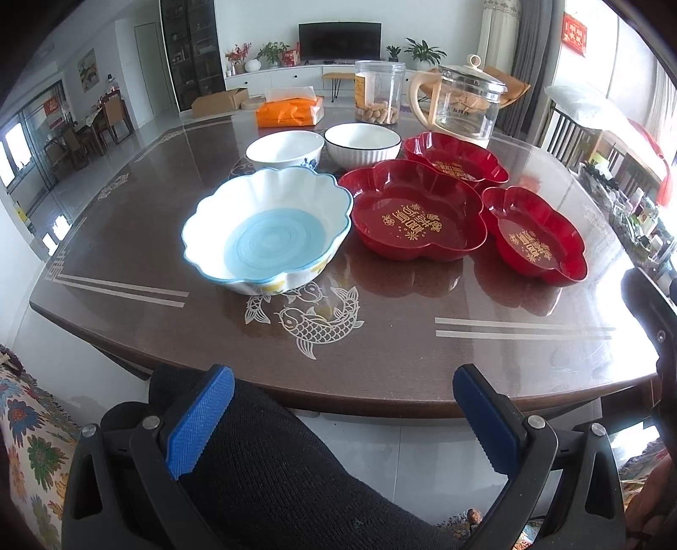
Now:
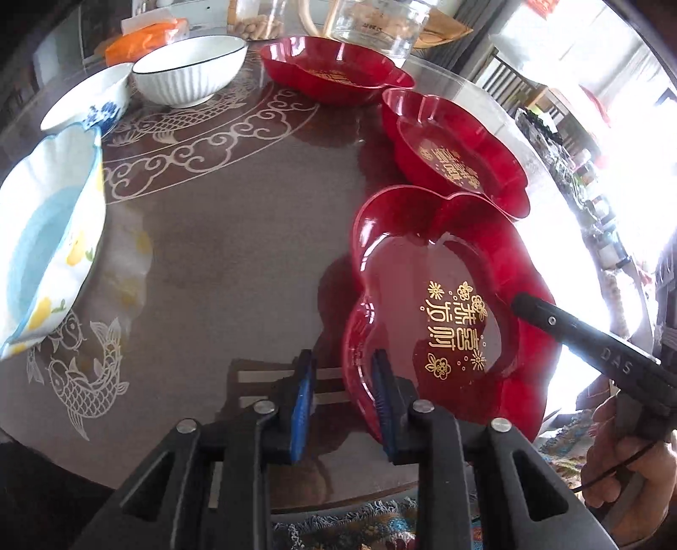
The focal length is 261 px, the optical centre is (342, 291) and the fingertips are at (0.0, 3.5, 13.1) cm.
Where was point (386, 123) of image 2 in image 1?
[488, 222]
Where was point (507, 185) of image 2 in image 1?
[570, 253]
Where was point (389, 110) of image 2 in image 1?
[486, 209]
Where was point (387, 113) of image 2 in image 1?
[486, 212]
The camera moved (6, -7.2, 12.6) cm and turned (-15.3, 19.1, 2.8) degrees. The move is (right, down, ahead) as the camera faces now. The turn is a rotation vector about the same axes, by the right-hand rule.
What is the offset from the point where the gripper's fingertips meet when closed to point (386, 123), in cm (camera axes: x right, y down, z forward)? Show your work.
In image 1: (488, 222)
Lens distortion: too large to triangulate
Depth by eye ≈ 19.9 cm
Right of the camera ≈ 4.0 cm
Down from the camera ≈ -15.2 cm
Offset = (right, down, depth) - fingertips = (4.0, -15.2, 19.9) - (0.0, 3.5, 13.1) = (4.0, -18.7, 6.8) cm
Between the fingers? no
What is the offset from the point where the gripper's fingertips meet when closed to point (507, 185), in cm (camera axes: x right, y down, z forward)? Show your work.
In image 1: (570, 253)
Lens distortion: too large to triangulate
Depth by eye ≈ 22.9 cm
Right of the camera ≈ 18.2 cm
Down from the camera ≈ -11.6 cm
Offset = (right, down, depth) - fingertips = (18.2, -11.6, 22.9) - (0.0, 3.5, 13.1) = (18.2, -15.1, 9.8) cm
Between the fingers? no
